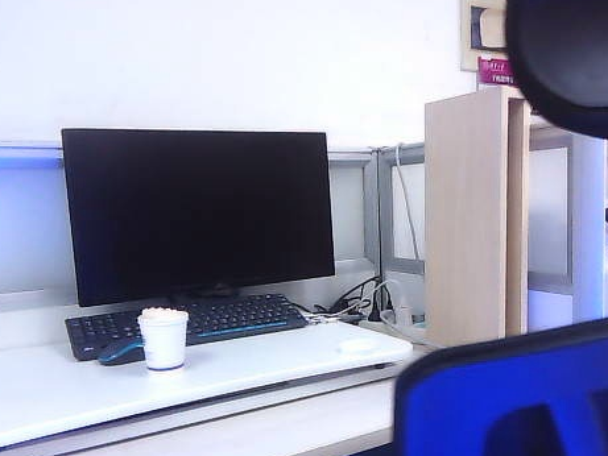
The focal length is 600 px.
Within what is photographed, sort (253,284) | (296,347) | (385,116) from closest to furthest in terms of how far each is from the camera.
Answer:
1. (296,347)
2. (253,284)
3. (385,116)

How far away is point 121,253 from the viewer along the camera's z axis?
1.172 meters

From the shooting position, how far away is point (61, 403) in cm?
82.6

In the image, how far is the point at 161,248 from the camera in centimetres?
120.2

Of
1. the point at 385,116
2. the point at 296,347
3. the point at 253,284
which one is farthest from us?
the point at 385,116

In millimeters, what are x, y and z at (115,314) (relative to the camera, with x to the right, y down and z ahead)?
(-363, 167, 1163)

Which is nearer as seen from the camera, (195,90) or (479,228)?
(479,228)

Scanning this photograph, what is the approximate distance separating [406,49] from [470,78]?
252 mm

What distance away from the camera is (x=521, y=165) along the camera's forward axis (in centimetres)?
108.1

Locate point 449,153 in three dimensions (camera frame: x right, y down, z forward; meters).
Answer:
(0.287, -0.147, 1.182)

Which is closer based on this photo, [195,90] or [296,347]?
[296,347]

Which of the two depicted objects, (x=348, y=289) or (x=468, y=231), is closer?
(x=468, y=231)

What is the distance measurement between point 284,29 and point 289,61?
72 millimetres

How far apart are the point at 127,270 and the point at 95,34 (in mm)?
480

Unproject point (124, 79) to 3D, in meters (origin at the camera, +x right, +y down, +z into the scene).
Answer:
(-0.369, -0.305, 1.279)

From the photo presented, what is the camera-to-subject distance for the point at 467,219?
1.142 meters

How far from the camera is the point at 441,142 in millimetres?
1201

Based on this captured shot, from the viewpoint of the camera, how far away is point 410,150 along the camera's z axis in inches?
58.02

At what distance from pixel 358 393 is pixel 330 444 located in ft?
0.622

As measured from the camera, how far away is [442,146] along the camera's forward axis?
119.7cm

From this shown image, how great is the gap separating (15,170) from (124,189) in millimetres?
202

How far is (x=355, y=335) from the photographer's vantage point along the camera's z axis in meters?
1.134

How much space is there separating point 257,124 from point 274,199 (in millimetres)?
236
